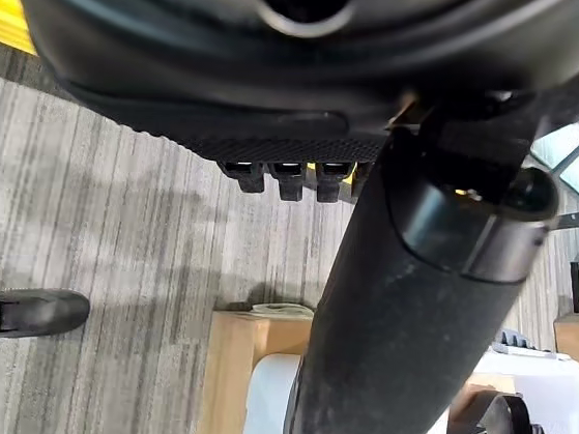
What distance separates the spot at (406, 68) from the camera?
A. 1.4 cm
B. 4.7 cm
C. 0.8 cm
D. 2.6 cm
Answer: B.
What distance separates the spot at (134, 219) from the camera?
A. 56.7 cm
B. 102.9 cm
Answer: A.
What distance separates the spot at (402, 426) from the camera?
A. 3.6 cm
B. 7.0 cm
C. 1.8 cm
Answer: B.
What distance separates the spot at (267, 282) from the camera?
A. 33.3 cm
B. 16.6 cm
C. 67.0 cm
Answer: C.
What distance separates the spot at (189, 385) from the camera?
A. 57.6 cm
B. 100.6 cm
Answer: A.
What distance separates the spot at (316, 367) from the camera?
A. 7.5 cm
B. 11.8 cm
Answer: A.
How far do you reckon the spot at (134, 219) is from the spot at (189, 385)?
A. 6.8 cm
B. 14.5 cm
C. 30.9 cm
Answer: C.
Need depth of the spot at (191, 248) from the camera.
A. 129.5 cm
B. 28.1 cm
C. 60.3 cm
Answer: C.
